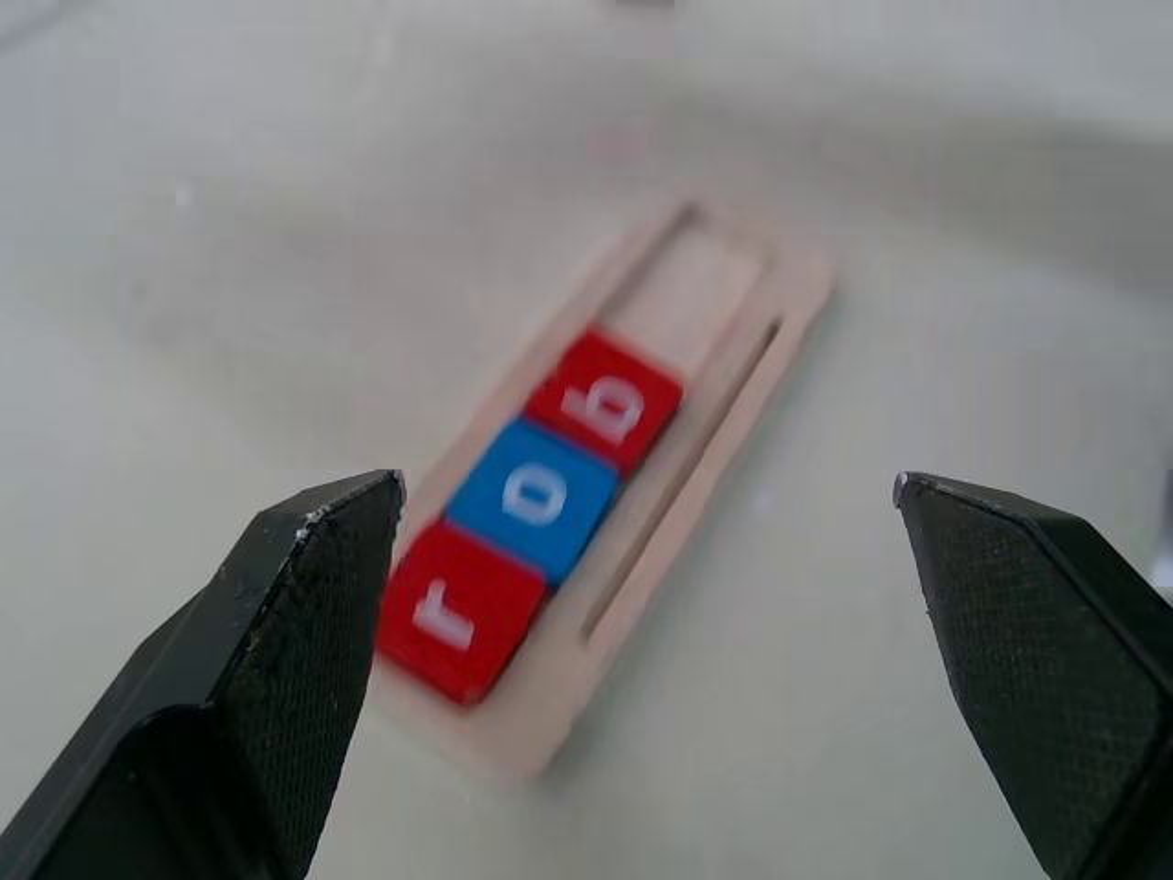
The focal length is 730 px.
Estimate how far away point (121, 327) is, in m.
0.182
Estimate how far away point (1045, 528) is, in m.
0.073
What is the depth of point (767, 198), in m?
0.231
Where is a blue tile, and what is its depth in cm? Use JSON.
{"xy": [536, 495], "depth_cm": 16.4}
